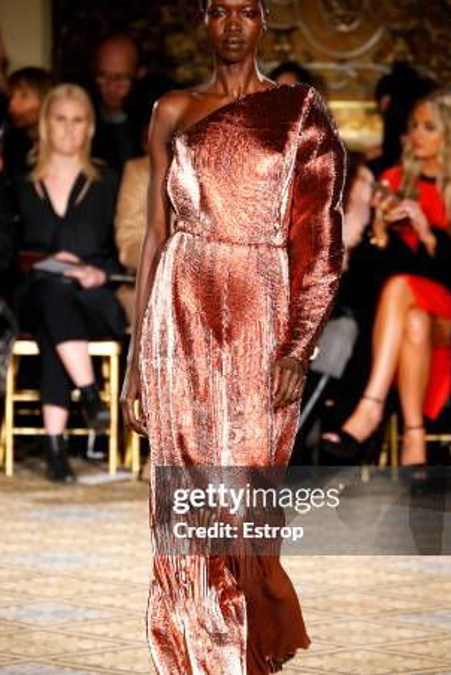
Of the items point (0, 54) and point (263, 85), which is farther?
point (0, 54)

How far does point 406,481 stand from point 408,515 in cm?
64

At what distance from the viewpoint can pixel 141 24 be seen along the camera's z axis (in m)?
18.6

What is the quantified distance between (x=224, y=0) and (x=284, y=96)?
0.22 m

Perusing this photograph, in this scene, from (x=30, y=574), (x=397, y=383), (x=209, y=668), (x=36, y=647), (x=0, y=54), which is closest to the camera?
(x=209, y=668)

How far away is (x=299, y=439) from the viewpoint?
43.9 ft

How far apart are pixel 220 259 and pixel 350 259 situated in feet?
23.1

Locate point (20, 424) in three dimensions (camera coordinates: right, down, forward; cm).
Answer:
(-93, 39, 1656)

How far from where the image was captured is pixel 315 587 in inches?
402

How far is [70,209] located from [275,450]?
314 inches

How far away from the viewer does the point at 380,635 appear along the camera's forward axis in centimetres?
892

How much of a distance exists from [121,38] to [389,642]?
8.03 metres

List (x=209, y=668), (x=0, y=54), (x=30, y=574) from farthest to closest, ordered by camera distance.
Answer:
(x=0, y=54)
(x=30, y=574)
(x=209, y=668)

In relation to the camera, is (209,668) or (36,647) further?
(36,647)

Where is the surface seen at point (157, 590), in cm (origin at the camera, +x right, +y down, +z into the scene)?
(-12, 46, 667)

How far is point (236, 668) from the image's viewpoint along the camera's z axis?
6.51 meters

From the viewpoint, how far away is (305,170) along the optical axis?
6.75 meters

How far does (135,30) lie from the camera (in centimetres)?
1863

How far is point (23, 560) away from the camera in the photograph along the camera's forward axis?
10.9 meters

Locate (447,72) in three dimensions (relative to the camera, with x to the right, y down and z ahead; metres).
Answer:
(1.13, -1.35, 18.65)

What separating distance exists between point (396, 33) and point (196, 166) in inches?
481

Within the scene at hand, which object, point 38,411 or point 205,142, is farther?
point 38,411

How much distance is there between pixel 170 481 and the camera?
663 centimetres
